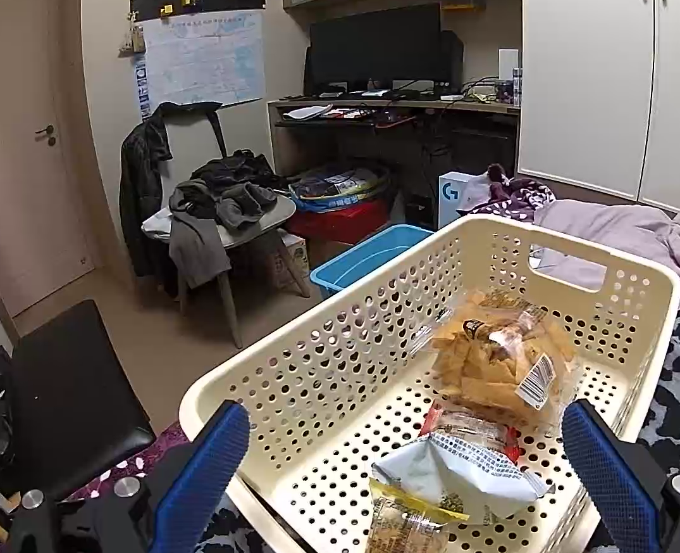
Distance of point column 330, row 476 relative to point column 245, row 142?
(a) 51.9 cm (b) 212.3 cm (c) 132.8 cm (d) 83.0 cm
b
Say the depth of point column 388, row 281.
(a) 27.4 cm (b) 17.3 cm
a
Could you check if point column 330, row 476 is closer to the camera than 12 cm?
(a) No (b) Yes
a
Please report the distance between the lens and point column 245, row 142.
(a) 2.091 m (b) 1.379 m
a
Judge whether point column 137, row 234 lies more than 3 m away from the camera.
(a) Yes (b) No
b
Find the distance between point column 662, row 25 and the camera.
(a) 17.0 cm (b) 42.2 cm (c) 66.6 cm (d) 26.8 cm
c
